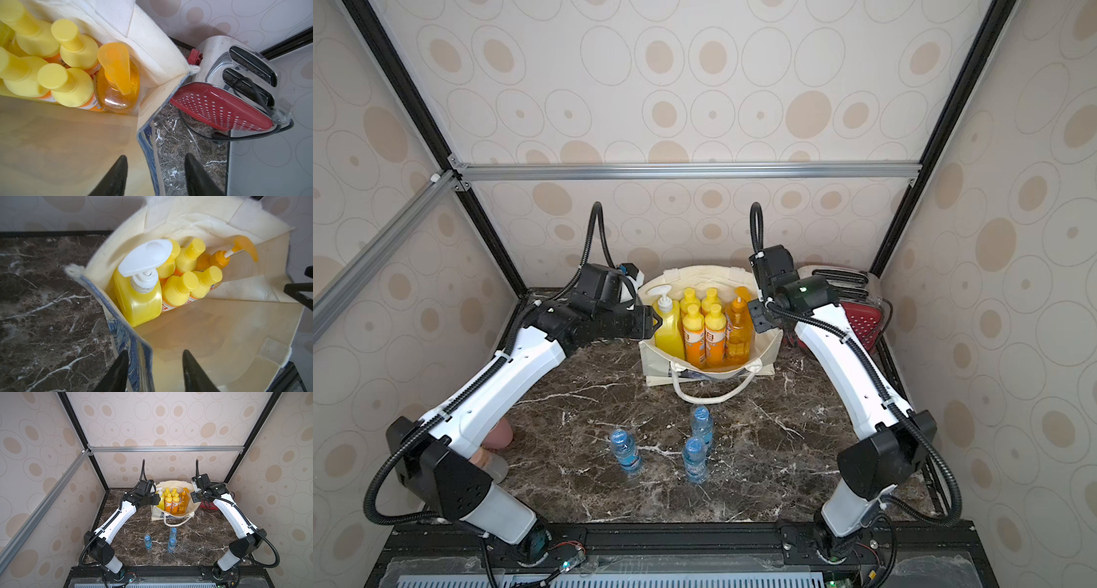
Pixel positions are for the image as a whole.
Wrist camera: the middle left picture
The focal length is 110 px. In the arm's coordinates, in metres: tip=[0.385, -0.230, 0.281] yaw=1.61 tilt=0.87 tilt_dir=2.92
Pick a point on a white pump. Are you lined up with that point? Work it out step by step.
White pump: at (140, 301)
Spot straight below the gripper: (129, 343)
Offset right in the picture: about -0.008 m, after correcting for the viewing angle (in raw pixels, the point is right of the landing spot)
Offset up in the picture: about 0.058 m
Picture right, in the arm's axes = (cos(yaw), sin(yaw)) = (cos(1.61), sin(1.61)) = (-0.039, 0.999)
Picture up, in the arm's axes = (-sin(yaw), cos(yaw)) = (-0.999, -0.039)
Move = offset right * picture right + offset up * picture up = -0.008 * (-0.039, 0.999) + 0.058 * (-0.999, -0.039) = (-0.058, -0.010) m
New position = tip + move = (0.385, -0.230) + (-0.058, -0.010) = (0.327, -0.240) m
Distance to move = sqrt((-0.058)^2 + (-0.010)^2) = 0.059 m
Lined up (within 0.02 m)? 0.059 >= 0.02, so no
